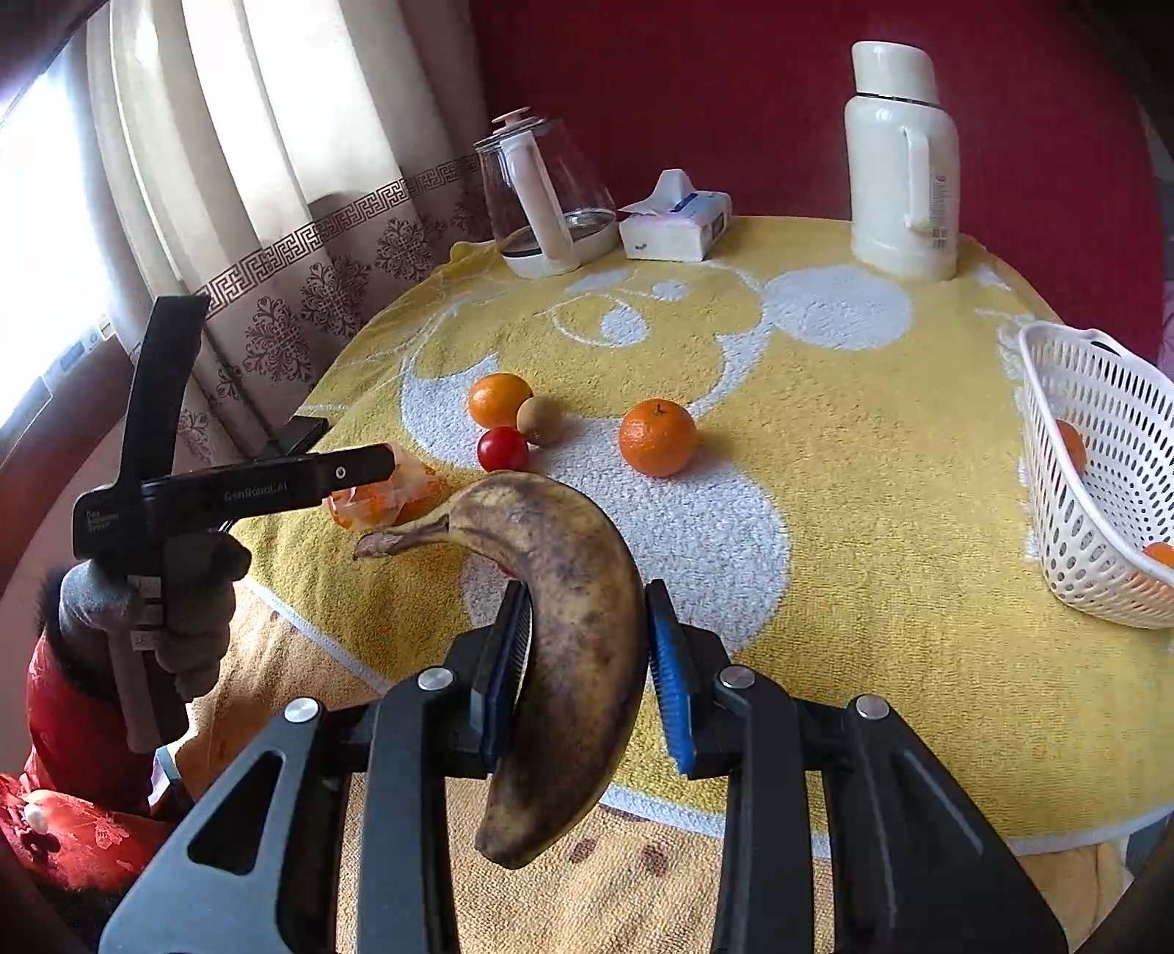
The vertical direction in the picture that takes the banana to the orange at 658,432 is up.
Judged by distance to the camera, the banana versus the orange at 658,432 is closer.
